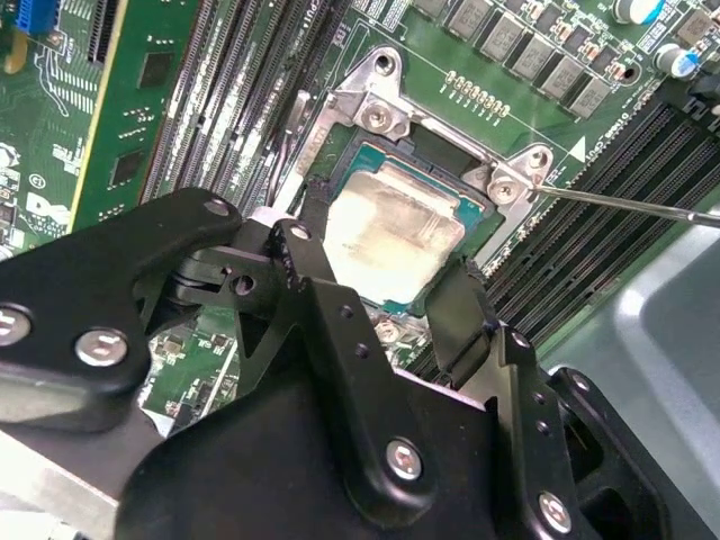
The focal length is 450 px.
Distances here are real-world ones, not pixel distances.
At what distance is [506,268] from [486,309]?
4.0cm

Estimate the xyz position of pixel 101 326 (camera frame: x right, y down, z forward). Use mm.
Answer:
(-36, 8, 61)

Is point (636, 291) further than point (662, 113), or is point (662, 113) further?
point (636, 291)

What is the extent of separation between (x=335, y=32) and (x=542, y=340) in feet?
0.452

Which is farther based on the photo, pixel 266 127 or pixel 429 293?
pixel 429 293

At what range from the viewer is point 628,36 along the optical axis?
11.9cm

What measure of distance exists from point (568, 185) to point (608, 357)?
68mm

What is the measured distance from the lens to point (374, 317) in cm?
17.0

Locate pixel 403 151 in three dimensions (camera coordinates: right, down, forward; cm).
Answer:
(1.4, -3.5, 13.6)

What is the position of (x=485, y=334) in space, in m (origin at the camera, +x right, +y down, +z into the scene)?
(0.034, 0.018, 0.120)

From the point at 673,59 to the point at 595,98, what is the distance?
0.020 metres

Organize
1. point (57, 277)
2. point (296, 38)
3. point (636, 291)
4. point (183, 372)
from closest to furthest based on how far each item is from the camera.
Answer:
point (57, 277)
point (296, 38)
point (636, 291)
point (183, 372)

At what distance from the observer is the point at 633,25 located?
0.117m

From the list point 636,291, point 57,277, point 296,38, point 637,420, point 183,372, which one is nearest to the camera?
point 57,277

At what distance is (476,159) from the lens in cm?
13.7

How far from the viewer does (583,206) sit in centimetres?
14.7

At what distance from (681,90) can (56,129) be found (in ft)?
0.603

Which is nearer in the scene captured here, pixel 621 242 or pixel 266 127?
pixel 266 127

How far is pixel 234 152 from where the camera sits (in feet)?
0.455

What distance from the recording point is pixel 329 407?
0.229ft

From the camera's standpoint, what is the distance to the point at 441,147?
0.136 m

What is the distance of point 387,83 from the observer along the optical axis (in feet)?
0.413

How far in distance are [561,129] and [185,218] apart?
0.110m
